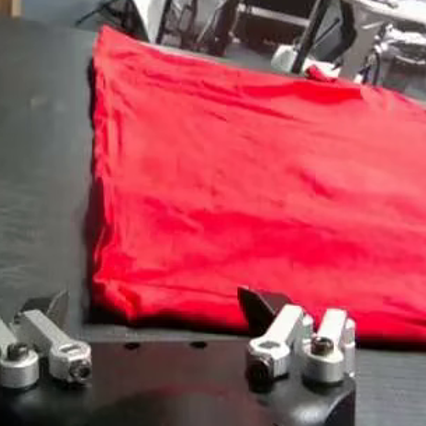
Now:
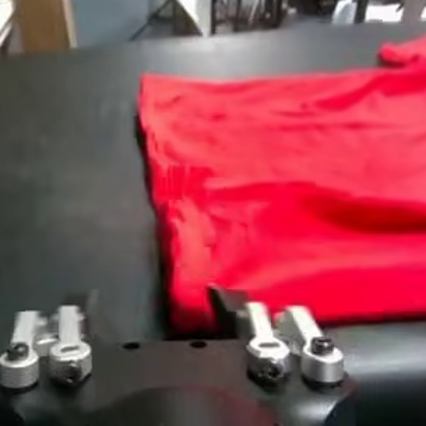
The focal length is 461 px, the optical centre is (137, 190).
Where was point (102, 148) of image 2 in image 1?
[24, 154]
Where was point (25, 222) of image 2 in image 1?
out of view
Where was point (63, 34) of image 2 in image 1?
out of view
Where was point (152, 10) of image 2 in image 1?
out of view
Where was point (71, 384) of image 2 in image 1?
on the gripper
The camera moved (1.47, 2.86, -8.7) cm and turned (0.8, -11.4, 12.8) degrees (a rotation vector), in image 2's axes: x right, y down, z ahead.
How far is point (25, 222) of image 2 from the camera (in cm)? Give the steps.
In image 1: out of view, so can't triangulate
Depth by eye ≈ 34.3 cm
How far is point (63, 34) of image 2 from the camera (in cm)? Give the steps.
In image 1: out of view, so can't triangulate
Depth by eye ≈ 110.8 cm
